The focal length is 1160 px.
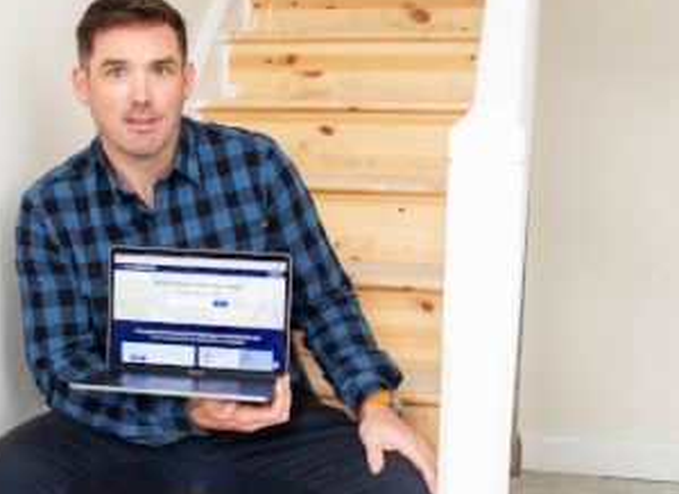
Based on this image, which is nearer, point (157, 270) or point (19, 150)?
point (157, 270)

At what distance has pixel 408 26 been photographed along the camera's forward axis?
9.28 feet

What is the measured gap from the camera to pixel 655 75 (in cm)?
345

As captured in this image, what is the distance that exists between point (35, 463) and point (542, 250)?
228 centimetres

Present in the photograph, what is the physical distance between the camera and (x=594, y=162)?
3.49 meters

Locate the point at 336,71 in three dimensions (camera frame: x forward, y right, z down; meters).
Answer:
(2.72, -0.01, -0.40)

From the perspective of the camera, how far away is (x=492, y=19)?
5.02ft

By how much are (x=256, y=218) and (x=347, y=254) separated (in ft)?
1.52

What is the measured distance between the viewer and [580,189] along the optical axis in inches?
138

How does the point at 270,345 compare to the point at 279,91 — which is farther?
the point at 279,91

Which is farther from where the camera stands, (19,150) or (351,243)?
(351,243)

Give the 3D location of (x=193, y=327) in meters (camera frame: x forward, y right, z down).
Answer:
(1.53, -0.19, 0.11)

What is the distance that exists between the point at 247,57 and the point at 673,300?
151cm

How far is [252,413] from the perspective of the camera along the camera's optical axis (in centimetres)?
153

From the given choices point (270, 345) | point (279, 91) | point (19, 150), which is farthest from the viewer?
point (279, 91)

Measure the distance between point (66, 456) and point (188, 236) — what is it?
390mm

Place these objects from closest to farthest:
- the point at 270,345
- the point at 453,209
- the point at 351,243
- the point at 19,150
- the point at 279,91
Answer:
1. the point at 453,209
2. the point at 270,345
3. the point at 19,150
4. the point at 351,243
5. the point at 279,91

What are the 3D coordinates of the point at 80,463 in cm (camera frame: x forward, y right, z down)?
(158, -36, 30)

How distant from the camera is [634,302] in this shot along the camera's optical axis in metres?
3.50

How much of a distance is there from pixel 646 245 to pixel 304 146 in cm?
141

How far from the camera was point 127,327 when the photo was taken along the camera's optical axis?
1545 mm

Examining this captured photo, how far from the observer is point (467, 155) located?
4.22ft

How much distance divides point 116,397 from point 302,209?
1.36 ft
